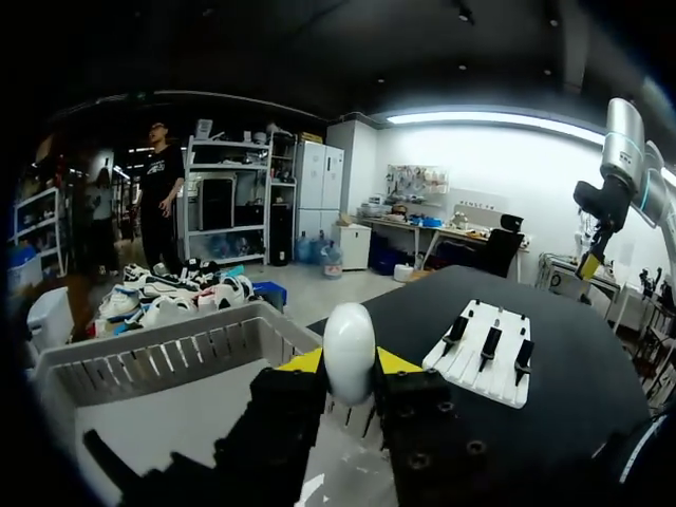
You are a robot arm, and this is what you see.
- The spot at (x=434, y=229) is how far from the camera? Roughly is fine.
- 282 centimetres
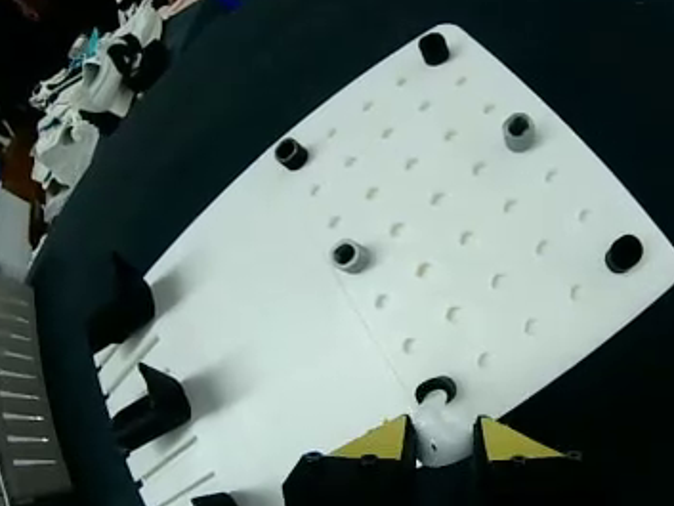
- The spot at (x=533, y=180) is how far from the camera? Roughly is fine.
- 13 centimetres
